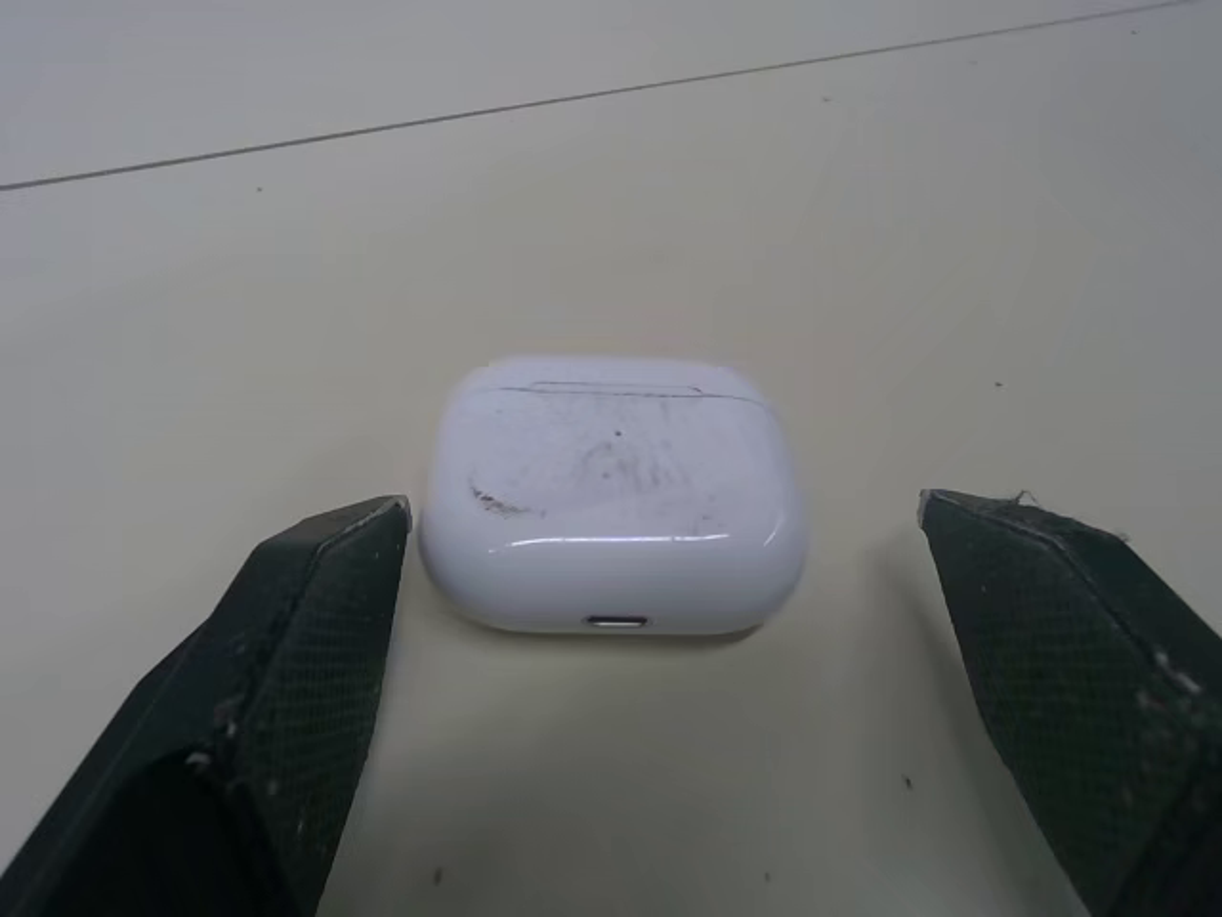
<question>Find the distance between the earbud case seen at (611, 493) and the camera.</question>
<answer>9.5 cm</answer>
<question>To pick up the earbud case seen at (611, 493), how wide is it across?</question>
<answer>4.8 cm</answer>
